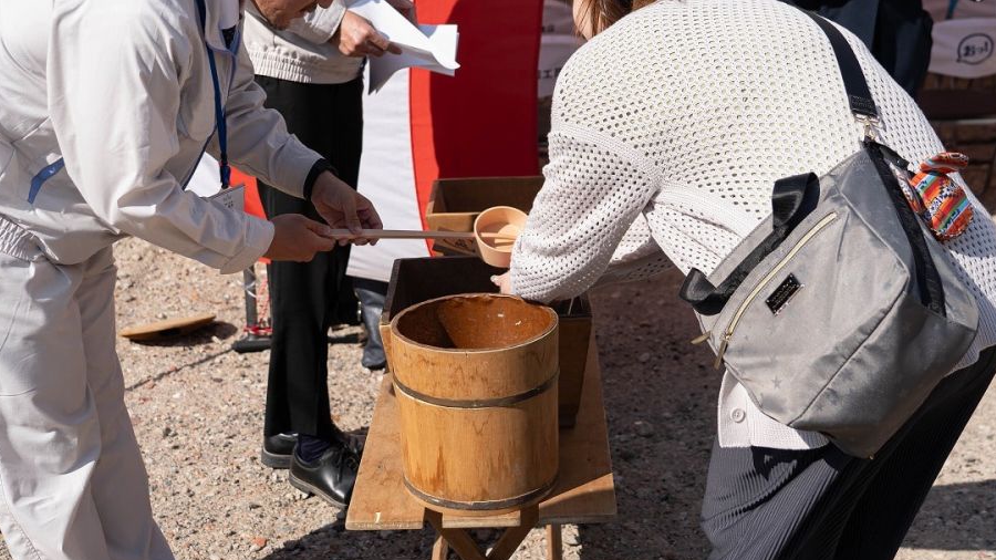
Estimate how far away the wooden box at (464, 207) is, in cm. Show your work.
Opposite edges: (425, 208), (532, 205)
True size ≈ 28.2 cm
Size in the image = √((532 − 425)² + (208 − 205)²) = 107 px
Focal length ≈ 1150 px
Depth = focal length × true size ÷ size in the image = 1150 × 28.2 ÷ 107 = 303.1 cm
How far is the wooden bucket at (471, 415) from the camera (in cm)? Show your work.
Opposite edges: (474, 293), (474, 512)
True size ≈ 35.9 cm
Size in the image = 512 − 293 = 219 px
Depth = focal length × true size ÷ size in the image = 1150 × 35.9 ÷ 219 = 188.5 cm
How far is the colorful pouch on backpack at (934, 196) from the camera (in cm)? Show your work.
Opposite edges: (943, 150), (943, 242)
True size ≈ 12.6 cm
Size in the image = 242 − 150 = 92 px
Depth = focal length × true size ÷ size in the image = 1150 × 12.6 ÷ 92 = 157.5 cm
